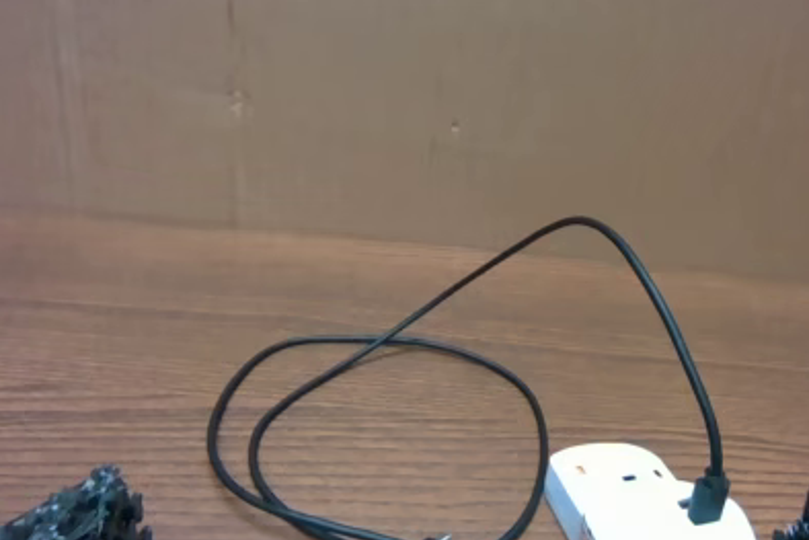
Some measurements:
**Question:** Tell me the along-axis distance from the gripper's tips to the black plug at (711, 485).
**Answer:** 13.5 cm

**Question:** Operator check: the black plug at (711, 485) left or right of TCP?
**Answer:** Right

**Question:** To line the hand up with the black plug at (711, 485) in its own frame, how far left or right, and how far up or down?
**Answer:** Right: 9.2 cm; down: 11.9 cm

